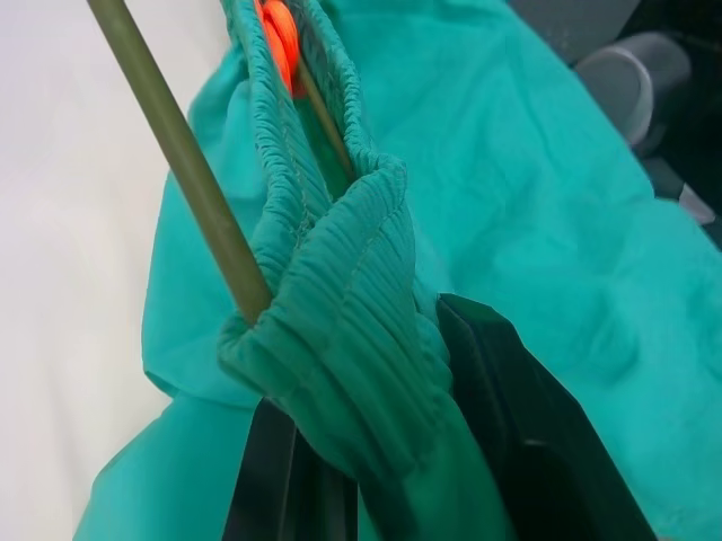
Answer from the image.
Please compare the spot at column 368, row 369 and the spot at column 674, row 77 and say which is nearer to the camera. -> spot at column 368, row 369
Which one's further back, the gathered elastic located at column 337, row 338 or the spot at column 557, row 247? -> spot at column 557, row 247
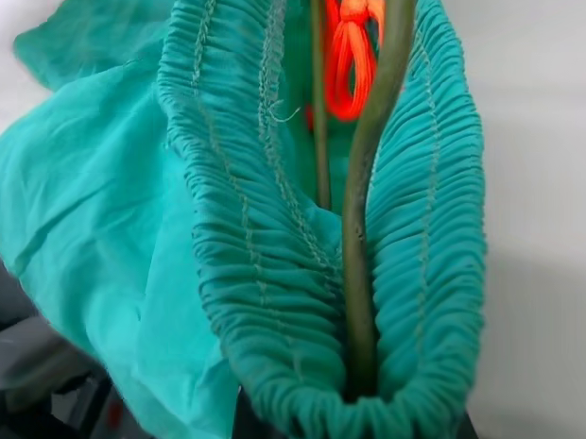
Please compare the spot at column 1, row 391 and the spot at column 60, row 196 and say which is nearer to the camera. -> spot at column 60, row 196
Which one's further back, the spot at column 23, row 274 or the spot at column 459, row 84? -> spot at column 23, row 274
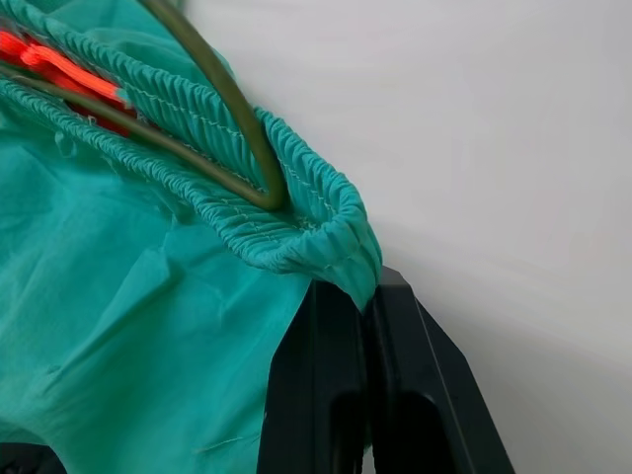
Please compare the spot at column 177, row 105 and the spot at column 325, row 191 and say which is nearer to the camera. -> spot at column 325, row 191
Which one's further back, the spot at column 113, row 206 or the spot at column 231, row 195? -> spot at column 113, row 206
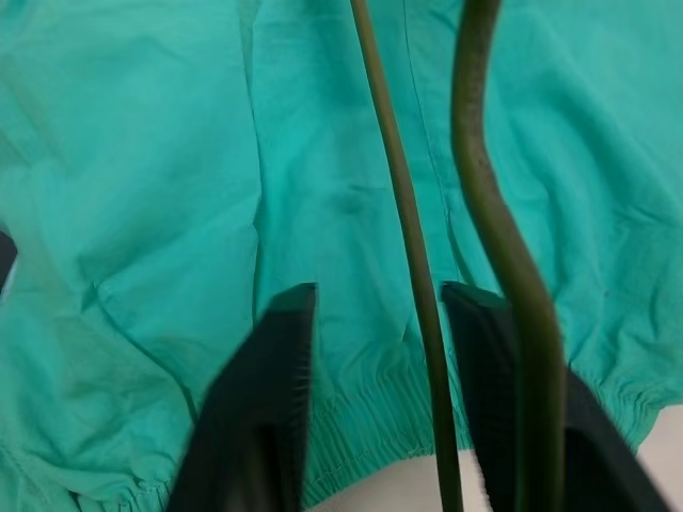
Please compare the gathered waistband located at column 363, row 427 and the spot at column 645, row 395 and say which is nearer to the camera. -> gathered waistband located at column 363, row 427
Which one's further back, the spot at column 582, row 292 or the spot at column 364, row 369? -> spot at column 582, row 292
